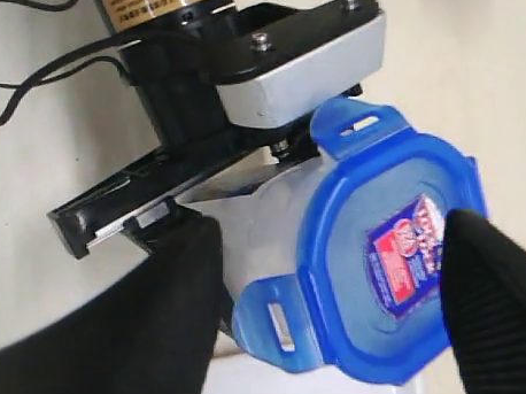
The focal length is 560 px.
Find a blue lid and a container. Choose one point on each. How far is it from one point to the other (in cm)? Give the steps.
Blue lid: pixel (371, 236), depth ≈ 17.6 cm
Container: pixel (332, 245), depth ≈ 16.6 cm
Difference in the image plane ≈ 1.3 cm
Depth difference = 17.6 - 16.6 = 1.0 cm
Total distance = √(difference in the image plane² + depth difference²) = √(1.3² + 1.0²) = 1.6 cm
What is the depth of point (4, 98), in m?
0.31
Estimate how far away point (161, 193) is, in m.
0.23
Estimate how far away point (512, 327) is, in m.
0.08
